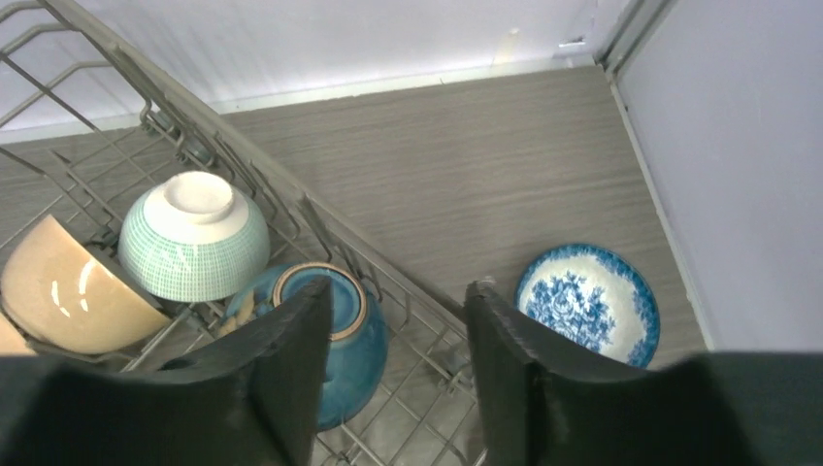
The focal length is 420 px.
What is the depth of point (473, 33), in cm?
44.0
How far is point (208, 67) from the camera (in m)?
0.425
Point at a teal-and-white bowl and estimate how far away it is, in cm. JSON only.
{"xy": [192, 251], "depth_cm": 29.6}
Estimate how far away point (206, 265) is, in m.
0.301
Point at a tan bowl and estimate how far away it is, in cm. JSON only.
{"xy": [76, 303], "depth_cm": 27.9}
